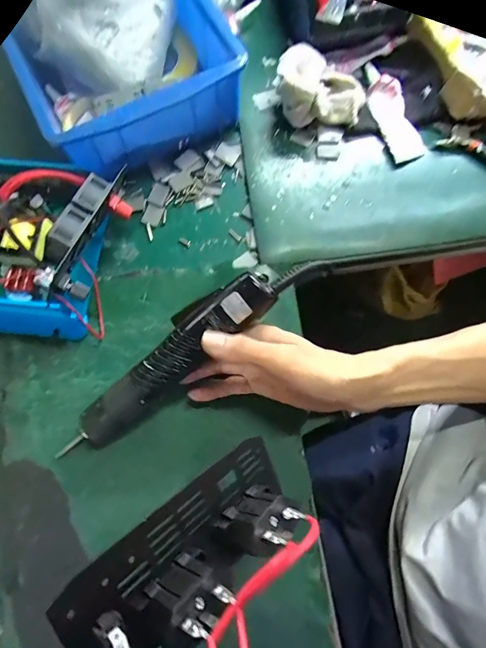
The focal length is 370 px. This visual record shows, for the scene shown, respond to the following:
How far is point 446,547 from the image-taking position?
1.170ft

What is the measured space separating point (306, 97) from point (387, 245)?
185mm

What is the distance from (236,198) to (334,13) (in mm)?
191

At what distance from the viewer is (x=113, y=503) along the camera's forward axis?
33.2 cm

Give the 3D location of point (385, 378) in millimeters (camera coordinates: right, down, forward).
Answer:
(112, 43, 294)

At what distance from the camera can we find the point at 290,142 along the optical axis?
1.345ft

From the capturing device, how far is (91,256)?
370 mm

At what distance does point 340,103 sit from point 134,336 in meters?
0.320

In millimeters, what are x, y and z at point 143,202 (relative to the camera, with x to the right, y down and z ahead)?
(-107, -131, 401)

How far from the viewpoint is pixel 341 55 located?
417 mm

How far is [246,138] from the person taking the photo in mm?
411

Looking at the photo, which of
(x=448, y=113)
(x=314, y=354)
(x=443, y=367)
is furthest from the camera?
(x=448, y=113)

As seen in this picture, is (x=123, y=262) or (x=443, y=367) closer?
(x=443, y=367)

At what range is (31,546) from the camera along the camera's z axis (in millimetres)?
326

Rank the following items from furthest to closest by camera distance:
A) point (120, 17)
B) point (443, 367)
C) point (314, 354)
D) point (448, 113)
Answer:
1. point (448, 113)
2. point (120, 17)
3. point (443, 367)
4. point (314, 354)

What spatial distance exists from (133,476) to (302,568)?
0.167 metres

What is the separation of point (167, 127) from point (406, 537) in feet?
1.571

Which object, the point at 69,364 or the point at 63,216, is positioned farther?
the point at 69,364

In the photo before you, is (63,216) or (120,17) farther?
(120,17)

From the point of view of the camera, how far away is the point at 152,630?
0.168 meters

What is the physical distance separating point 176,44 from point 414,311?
83.9cm

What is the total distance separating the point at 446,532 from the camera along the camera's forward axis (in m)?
0.365

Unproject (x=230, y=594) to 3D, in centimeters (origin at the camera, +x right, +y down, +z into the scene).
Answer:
(-0.6, 12.4, 17.2)
